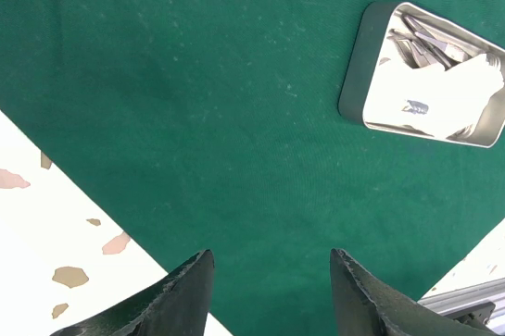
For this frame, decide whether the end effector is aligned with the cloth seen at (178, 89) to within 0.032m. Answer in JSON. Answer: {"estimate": false}
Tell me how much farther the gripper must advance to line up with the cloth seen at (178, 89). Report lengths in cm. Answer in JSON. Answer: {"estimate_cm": 10.7}
